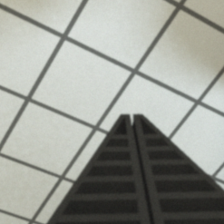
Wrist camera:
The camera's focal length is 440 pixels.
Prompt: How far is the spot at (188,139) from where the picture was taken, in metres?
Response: 0.231 metres

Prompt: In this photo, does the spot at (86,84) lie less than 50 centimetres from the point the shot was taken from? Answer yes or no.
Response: yes

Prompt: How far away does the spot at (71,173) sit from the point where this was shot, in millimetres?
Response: 238 millimetres

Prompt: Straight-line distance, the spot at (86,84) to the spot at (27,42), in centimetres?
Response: 3.4 centimetres

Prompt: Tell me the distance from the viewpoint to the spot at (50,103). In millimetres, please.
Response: 212 millimetres

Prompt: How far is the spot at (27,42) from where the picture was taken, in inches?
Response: 7.6 inches

